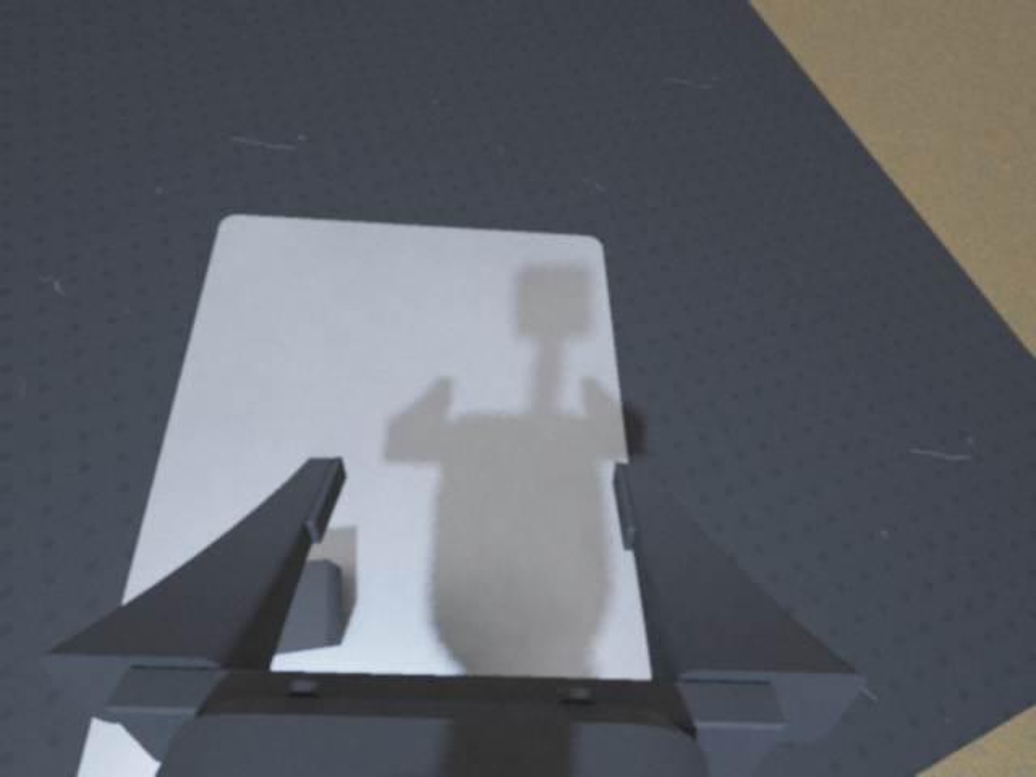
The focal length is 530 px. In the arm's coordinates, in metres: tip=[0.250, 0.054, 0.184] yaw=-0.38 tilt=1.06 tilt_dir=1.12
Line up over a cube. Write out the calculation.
Cube: at (314, 611)
Spot straight below the gripper: (462, 551)
Gap right in the picture ≈ -0.053 m
Gap up in the picture ≈ -0.027 m
Picture right, in the arm's axes = (cos(yaw), sin(yaw)) = (cos(-0.38), sin(-0.38)) = (0.929, -0.371)
Picture up, in the arm's axes = (-sin(yaw), cos(yaw)) = (0.371, 0.929)
Move = gap right × picture right + gap up × picture up = -0.053 × (0.929, -0.371) + (-0.027) × (0.371, 0.929) = (-0.059, -0.005) m
New position = tip + move = (0.250, 0.054) + (-0.059, -0.005) = (0.191, 0.049) m
Distance to move = √((-0.059)² + (-0.005)²) = 0.059 m
Already lined up (within 0.02 m)? 0.059 ≥ 0.02, so no
